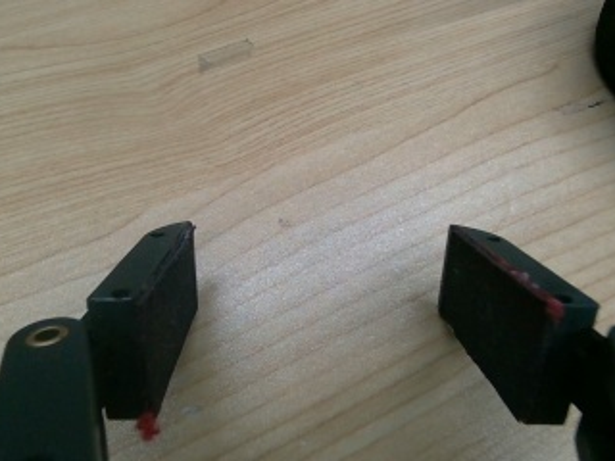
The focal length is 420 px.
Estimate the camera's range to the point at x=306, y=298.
4.3 in
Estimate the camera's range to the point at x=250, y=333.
4.1 in
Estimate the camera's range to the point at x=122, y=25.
6.2 in
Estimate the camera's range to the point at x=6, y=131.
5.1 in
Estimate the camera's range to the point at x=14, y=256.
4.3 in
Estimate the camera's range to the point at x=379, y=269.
4.5 in
